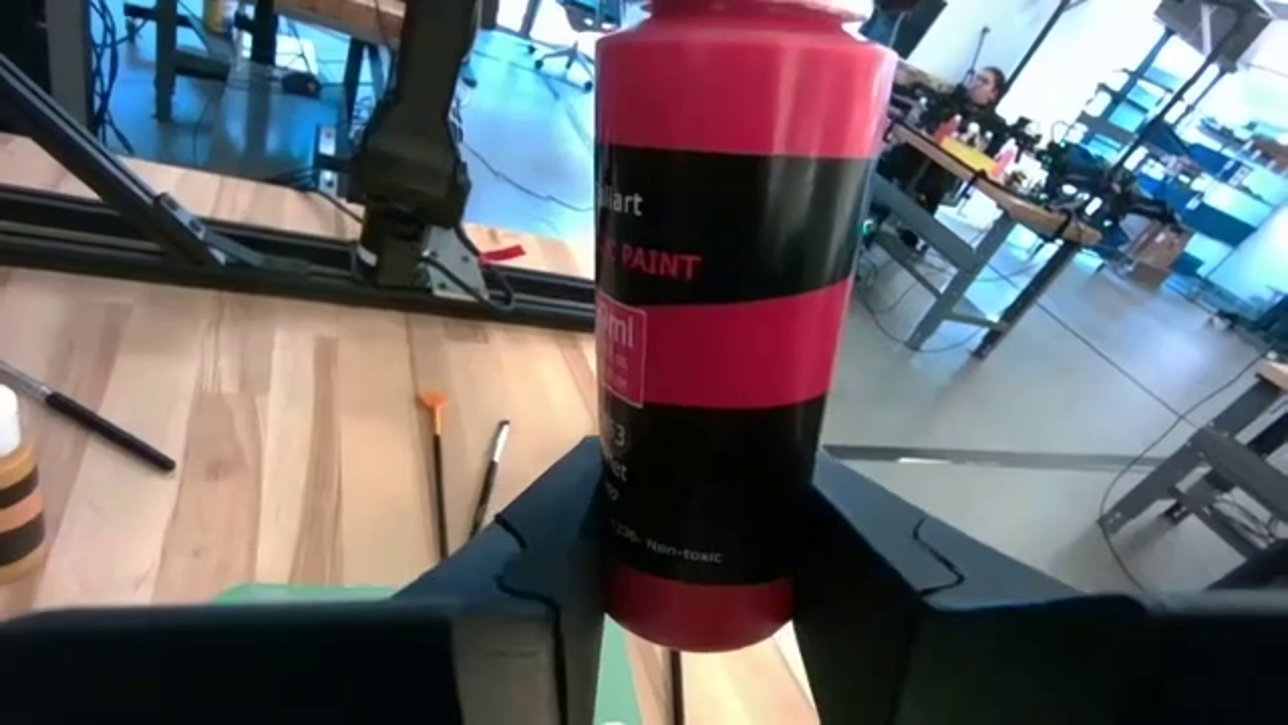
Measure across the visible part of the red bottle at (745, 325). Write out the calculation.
Real size ≈ 2.9 cm
Endpoints: (598, 325), (840, 325)
Size in pixels = 840 - 598 = 242 px
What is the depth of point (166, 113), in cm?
205.1
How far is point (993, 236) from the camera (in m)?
2.985
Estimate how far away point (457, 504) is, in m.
0.435
